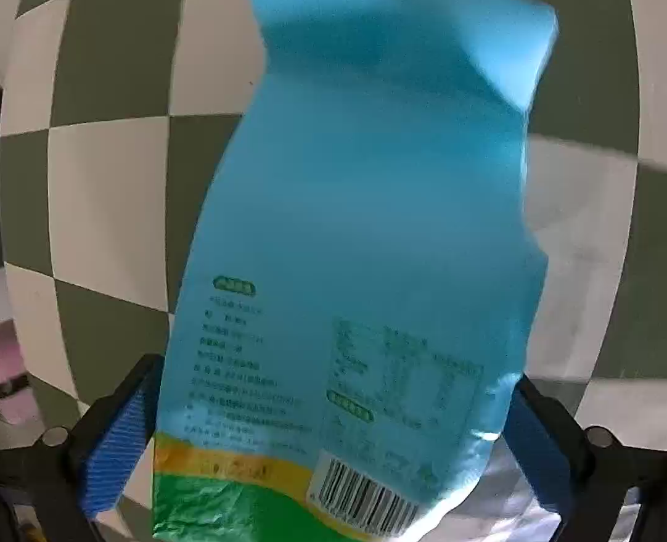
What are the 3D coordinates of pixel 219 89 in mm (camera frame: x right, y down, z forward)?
(-59, -93, 171)

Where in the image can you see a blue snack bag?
(366, 222)

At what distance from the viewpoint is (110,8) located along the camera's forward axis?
0.570 ft

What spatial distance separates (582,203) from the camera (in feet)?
0.48

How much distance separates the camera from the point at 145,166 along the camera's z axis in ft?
0.63

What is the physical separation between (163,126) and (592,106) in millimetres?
222

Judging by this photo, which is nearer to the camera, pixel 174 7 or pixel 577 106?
pixel 577 106

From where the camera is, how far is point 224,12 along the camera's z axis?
16.0 cm

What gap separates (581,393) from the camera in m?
0.17

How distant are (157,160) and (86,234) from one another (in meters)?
0.08

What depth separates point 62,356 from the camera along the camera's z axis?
0.26 m

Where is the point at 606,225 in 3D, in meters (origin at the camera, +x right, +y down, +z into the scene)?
(0.130, -0.019, 0.145)

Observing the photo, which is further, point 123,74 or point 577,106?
point 123,74

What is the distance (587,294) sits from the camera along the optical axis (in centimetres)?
15.5

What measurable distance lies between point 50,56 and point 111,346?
231 millimetres

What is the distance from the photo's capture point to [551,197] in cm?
14.9

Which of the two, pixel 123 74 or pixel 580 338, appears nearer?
pixel 580 338

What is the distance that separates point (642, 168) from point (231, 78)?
0.21 metres
